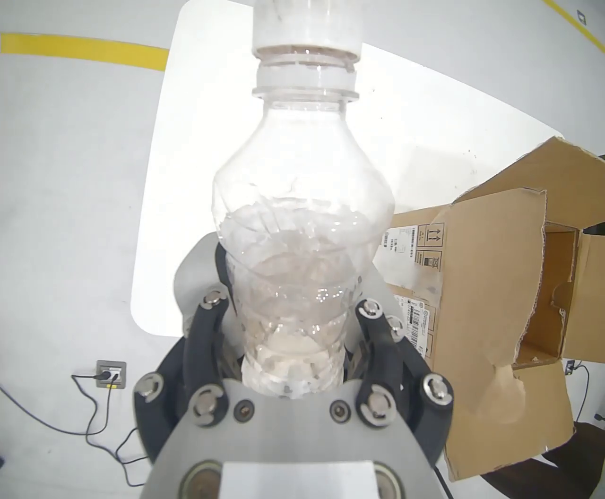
the point at [474, 350] or the point at [93, 132] in front	point at [474, 350]
the point at [54, 136] distance from viewpoint (cm)	80.8
the point at [454, 290] or the point at [103, 147] nearer camera	point at [454, 290]
lens-to-point at [141, 297] distance (cm)	35.9
true distance the point at [141, 297] to the point at [454, 290] (cm)	45.4
